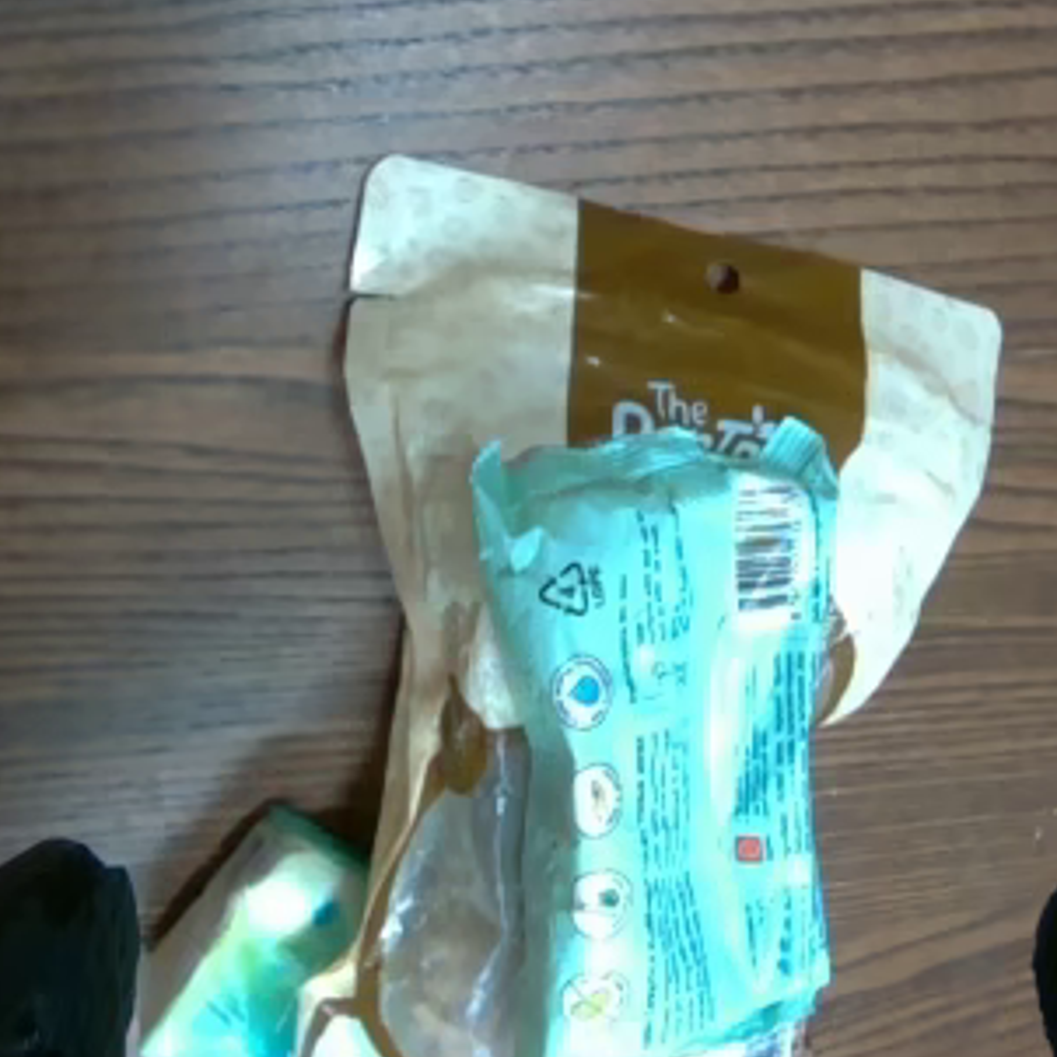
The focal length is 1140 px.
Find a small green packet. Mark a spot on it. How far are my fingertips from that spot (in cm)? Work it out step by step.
Where the fingertips would meet: at (548, 908), depth ≈ 9.5 cm
Small green packet: at (652, 540), depth ≈ 20.3 cm
Forward = object depth − fingertip depth = 20.3 − 9.5 = 10.8 cm
Right of the fingertips ≈ 1.7 cm
Down from the fingertips ≈ -2.8 cm
Straight-line distance = √(forward² + right² + down²) = √(10.8² + 1.7² + (-2.8)²) = 11.3 cm
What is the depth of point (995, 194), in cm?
26.3
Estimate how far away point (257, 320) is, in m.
0.223
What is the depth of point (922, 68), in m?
0.249
